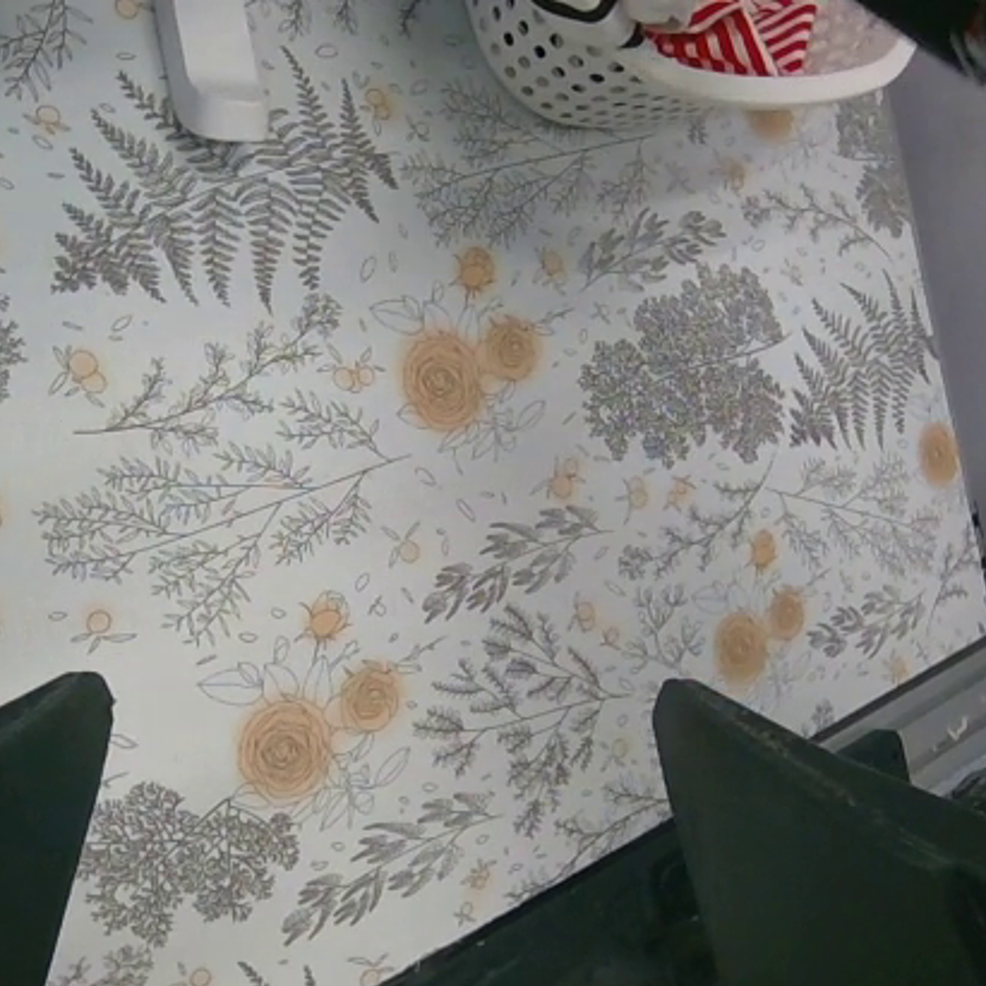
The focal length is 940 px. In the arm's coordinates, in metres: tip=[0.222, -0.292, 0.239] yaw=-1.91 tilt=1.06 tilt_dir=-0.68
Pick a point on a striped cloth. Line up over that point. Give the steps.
Striped cloth: pixel (740, 37)
Where the gripper would land: (75, 681)
Offset right in the image ~ 0.245 m
Offset up in the image ~ 0.276 m
Image right, in the arm's axes = (cos(yaw), sin(yaw)) = (cos(-1.91), sin(-1.91)) = (-0.333, -0.943)
Image up, in the arm's axes = (-sin(yaw), cos(yaw)) = (0.943, -0.333)
Move = offset right * image right + offset up * image up = 0.245 * (-0.333, -0.943) + 0.276 * (0.943, -0.333) = (0.179, -0.323) m
New position = tip + move = (0.222, -0.292) + (0.179, -0.323) = (0.401, -0.615) m
Distance to move = sqrt(0.179**2 + (-0.323)**2) = 0.369 m
Lined up already (within 0.02 m)? 0.369 >= 0.02, so no
